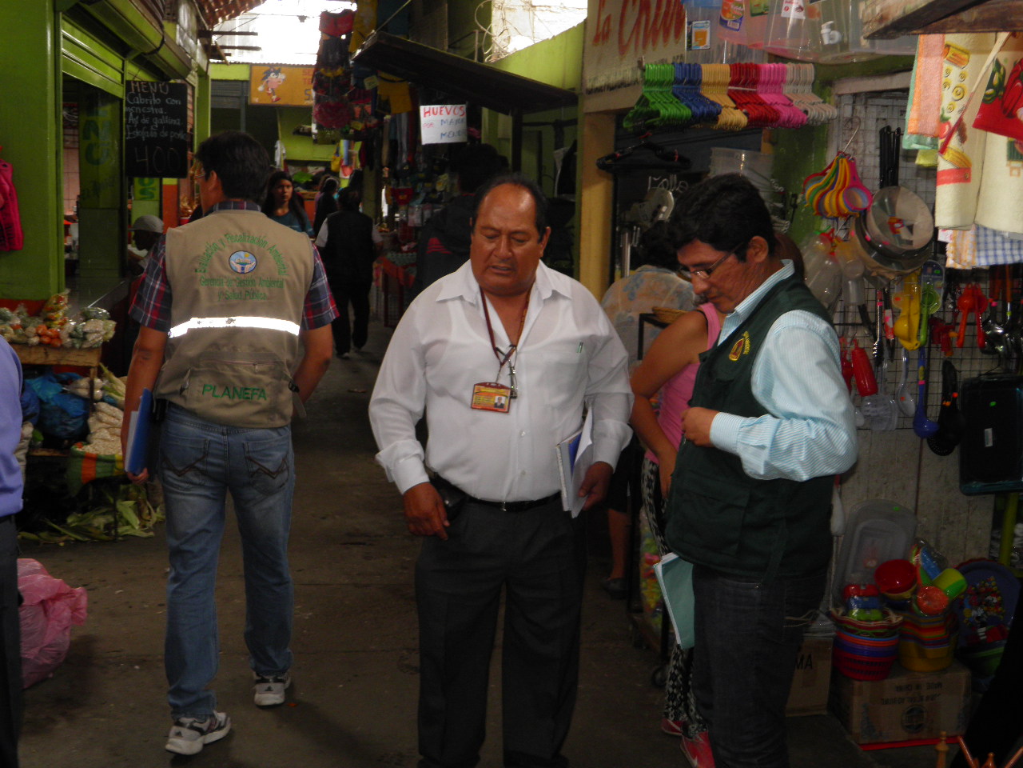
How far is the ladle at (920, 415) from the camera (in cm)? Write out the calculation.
Edge pixels: (918, 349), (931, 436)
Real span ≈ 28.1 cm
Apparent span = sqrt((931 - 918)^2 + (436 - 349)^2) = 88 px
Focal length ≈ 1300 px
Depth = focal length * real span / apparent span = 1300 * 28.1 / 88 = 415.1 cm
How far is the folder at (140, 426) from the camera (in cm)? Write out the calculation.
Edge pixels: (145, 388), (134, 475)
Real span ≈ 25.9 cm
Apparent span = sqrt((145 - 134)^2 + (475 - 388)^2) = 88 px
Depth = focal length * real span / apparent span = 1300 * 25.9 / 88 = 382.6 cm
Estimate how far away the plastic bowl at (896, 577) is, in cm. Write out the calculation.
Edge pixels: (873, 575), (918, 575)
Real span ≈ 13.2 cm
Apparent span = 918 - 873 = 45 px
Depth = focal length * real span / apparent span = 1300 * 13.2 / 45 = 381.3 cm
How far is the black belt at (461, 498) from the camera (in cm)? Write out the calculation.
Edge pixels: (431, 480), (559, 498)
Real span ≈ 28.9 cm
Apparent span = sqrt((559 - 431)^2 + (498 - 480)^2) = 129 px
Depth = focal length * real span / apparent span = 1300 * 28.9 / 129 = 291.2 cm
